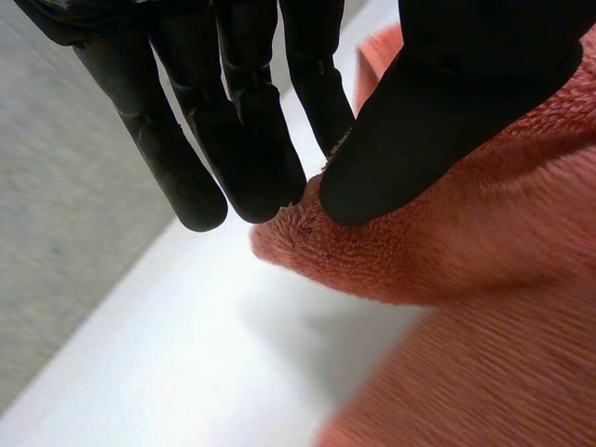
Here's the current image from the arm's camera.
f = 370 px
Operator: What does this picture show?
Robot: A black robotic hand is pinching the edge of a reddish-orange fuzzy cloth over a white surface.
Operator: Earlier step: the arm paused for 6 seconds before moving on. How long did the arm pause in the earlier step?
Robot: It paused for 6 seconds.
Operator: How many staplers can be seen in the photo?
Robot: There are no staplers in view.
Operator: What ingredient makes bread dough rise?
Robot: Yeast
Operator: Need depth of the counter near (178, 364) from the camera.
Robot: Its depth is about 12.1 in.
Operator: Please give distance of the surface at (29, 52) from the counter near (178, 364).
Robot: It comes to 18.8 in.
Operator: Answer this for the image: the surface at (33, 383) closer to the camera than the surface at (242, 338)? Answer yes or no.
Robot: No
